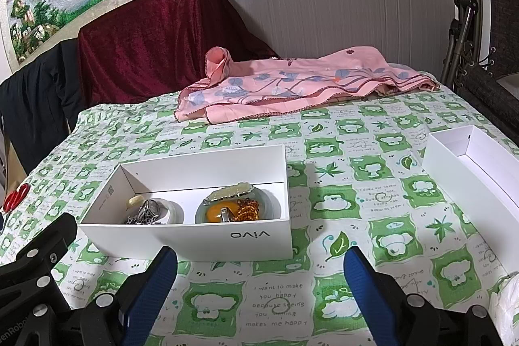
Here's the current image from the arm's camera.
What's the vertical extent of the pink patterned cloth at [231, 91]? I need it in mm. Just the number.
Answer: 61
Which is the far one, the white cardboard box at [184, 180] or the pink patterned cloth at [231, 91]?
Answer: pink patterned cloth
